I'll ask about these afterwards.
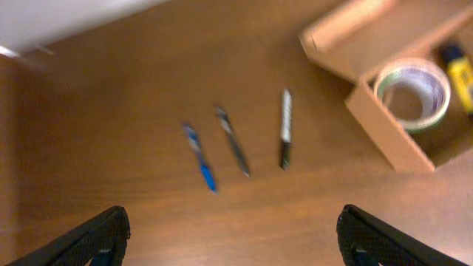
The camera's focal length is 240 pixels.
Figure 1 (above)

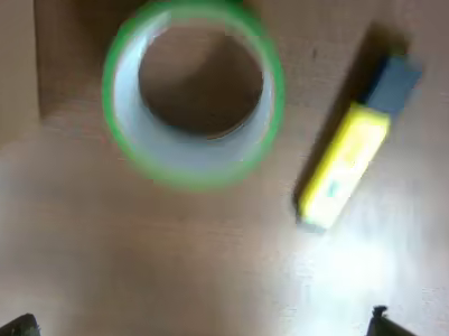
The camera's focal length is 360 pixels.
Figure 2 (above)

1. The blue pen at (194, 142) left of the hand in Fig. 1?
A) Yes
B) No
A)
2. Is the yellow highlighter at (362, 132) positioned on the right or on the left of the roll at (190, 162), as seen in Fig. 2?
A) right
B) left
A)
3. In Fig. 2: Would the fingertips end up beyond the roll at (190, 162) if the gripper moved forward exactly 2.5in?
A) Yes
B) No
B)
